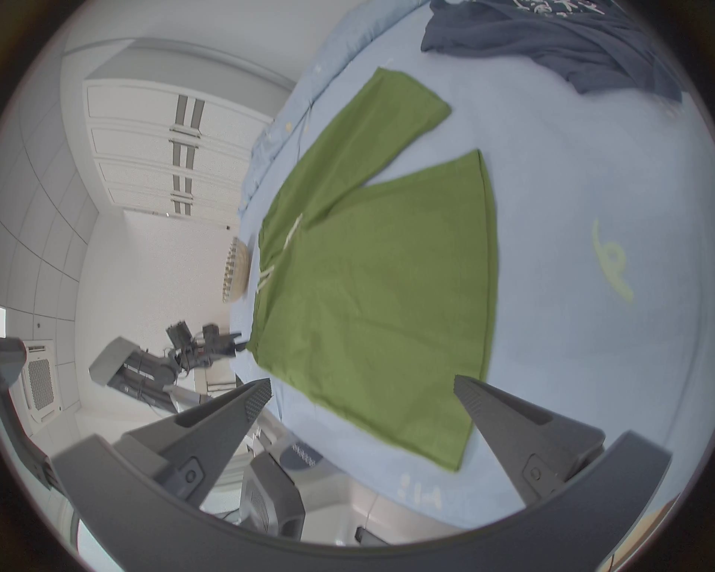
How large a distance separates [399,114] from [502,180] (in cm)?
16.9

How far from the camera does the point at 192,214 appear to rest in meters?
1.668

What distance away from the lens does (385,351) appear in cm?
17.8

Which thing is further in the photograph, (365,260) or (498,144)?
(365,260)

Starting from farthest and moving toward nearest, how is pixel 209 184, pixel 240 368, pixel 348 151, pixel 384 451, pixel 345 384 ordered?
pixel 209 184, pixel 240 368, pixel 348 151, pixel 345 384, pixel 384 451

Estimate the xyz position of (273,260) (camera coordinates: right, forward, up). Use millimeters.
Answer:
(-187, 415, 58)

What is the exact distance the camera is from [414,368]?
154 millimetres

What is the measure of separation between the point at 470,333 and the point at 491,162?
13.7 centimetres

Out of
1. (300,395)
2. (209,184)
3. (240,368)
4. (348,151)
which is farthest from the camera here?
(209,184)

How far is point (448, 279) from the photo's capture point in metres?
0.141

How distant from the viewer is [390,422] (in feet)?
0.526

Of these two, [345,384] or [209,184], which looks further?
[209,184]

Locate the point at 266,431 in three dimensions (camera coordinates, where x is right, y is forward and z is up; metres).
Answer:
(-0.218, 0.374, -0.350)

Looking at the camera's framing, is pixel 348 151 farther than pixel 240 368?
No

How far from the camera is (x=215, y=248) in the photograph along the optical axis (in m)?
2.114

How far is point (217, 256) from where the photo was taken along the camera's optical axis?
7.192 feet

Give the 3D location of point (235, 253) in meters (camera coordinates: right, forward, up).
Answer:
(-0.418, 0.597, 0.114)

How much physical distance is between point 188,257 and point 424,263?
9.306 ft

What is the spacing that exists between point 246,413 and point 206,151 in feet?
5.797

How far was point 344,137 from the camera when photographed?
0.903 feet

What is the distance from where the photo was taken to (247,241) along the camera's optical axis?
0.798 m

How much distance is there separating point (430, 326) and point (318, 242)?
197 mm

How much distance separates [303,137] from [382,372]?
61.8cm
